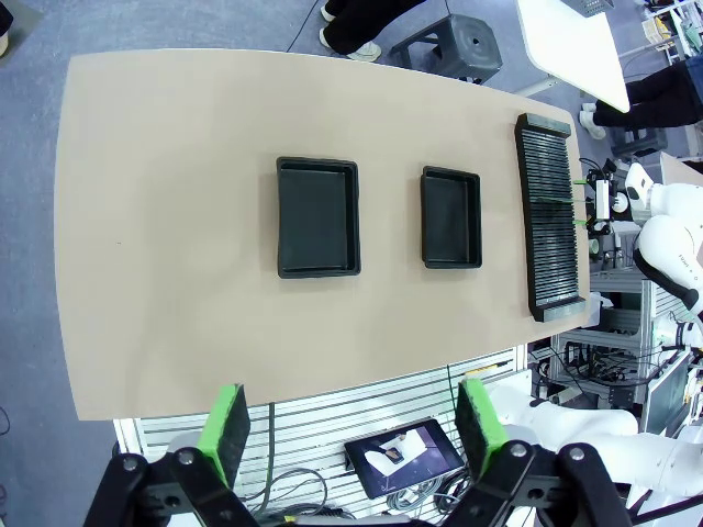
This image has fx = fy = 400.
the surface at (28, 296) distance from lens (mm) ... 1109
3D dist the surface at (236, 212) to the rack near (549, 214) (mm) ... 704
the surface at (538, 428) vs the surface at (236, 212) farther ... surface at (538, 428)
